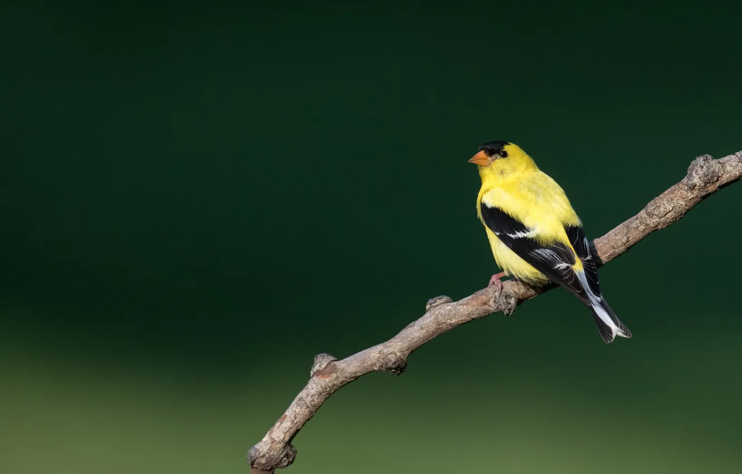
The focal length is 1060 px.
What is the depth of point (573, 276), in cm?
49.3
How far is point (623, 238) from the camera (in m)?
0.468
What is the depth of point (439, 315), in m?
0.455
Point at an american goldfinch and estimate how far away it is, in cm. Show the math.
Pixel: (537, 230)
Edges: (479, 147), (613, 339)
Size in pixels = √((613 - 479)² + (339 - 147)²) = 234 px
Real size ≈ 11.5 cm
Distance from the camera = focal length · real size / size in pixels = 1060 · 11.5 / 234 = 52.1 cm
